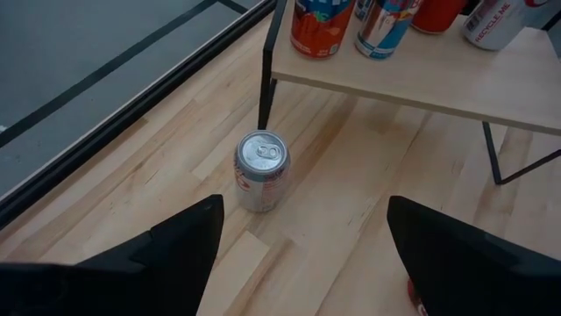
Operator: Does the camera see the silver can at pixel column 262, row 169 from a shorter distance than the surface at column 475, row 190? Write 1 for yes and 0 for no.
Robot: 1
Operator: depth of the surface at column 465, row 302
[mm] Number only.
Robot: 69
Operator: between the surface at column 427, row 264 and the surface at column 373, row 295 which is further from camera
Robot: surface at column 373, row 295
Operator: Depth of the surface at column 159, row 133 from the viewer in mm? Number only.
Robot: 452
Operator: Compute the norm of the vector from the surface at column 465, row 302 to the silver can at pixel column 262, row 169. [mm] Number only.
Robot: 247
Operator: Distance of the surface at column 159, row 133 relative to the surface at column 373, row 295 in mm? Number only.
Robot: 393
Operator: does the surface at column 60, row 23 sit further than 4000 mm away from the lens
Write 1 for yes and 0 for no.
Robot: 0
